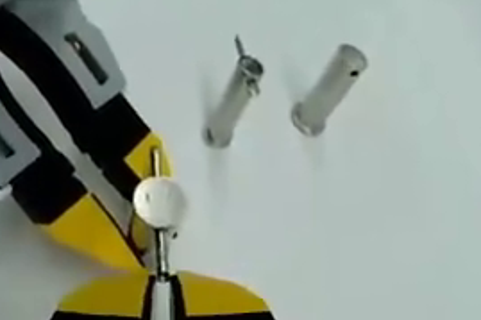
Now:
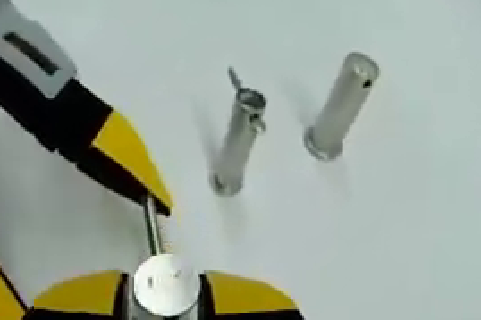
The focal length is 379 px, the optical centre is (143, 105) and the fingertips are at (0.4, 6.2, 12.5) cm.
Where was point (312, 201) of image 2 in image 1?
[290, 171]
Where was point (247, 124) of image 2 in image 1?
[244, 86]
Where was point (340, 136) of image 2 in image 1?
[324, 116]
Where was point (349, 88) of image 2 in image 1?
[338, 74]
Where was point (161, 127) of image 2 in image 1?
[165, 84]
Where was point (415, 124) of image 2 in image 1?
[394, 120]
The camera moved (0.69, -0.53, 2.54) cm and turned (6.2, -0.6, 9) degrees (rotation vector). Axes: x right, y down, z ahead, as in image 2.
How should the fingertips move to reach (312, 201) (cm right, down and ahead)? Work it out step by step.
In image 1: (290, 171)
Lens distortion: too large to triangulate
Estimated depth ≈ 18.4 cm
Right of the camera ≈ 9.0 cm
Down from the camera ≈ 5.1 cm
From the fingertips = (right, down, depth) - fingertips = (9.0, 5.1, 18.4) - (0.4, 6.2, 12.5) = (8.6, -1.1, 5.9) cm
Between the fingers? no
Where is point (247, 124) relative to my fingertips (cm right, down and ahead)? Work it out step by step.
In image 1: (244, 86)
Lens distortion: too large to triangulate
Estimated depth ≈ 15.0 cm
Right of the camera = (x - centre x) × depth / focal length = (247 - 143) × 15.0 / 379 = 4.1 cm
Down from the camera = (y - centre y) × depth / focal length = (124 - 105) × 15.0 / 379 = 0.8 cm
From the fingertips = (right, down, depth) - fingertips = (4.1, 0.8, 15.0) - (0.4, 6.2, 12.5) = (3.7, -5.4, 2.5) cm
Between the fingers? no
